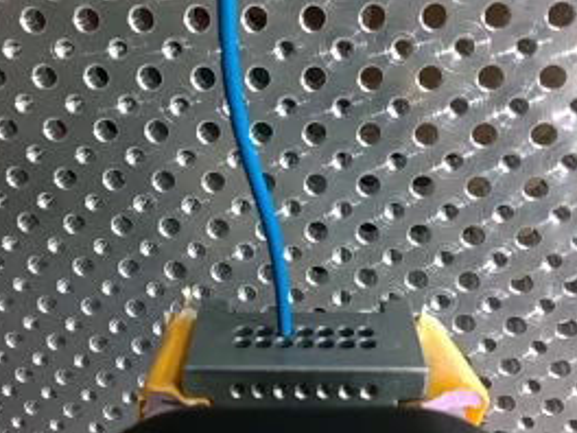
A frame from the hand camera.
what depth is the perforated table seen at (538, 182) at 9.6 inches
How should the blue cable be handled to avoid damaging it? Gently, without sharp bends.
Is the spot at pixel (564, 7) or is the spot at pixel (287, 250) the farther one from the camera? the spot at pixel (287, 250)
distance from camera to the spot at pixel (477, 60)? 8.8 inches
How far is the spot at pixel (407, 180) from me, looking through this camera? 9.7 inches
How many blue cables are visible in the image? There is one blue cable visible.
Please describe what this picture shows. A blue cable runs down to a grey rectangular block with rows of holes, which is held between yellowish gripper fingers above a perforated metal surface.
